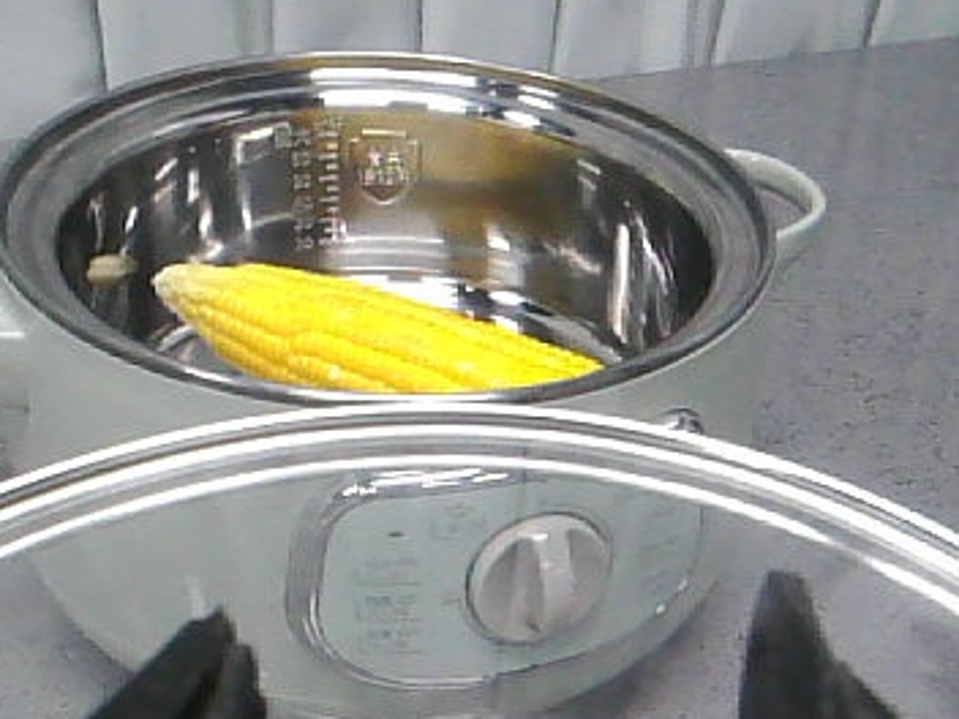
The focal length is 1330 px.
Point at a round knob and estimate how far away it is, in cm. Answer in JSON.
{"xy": [540, 570], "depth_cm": 34.3}
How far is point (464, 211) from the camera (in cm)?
51.7
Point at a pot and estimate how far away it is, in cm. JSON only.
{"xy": [516, 200], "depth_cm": 50.9}
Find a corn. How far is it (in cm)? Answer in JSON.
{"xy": [292, 325], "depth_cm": 43.4}
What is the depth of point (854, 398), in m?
0.587
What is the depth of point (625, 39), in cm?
89.1
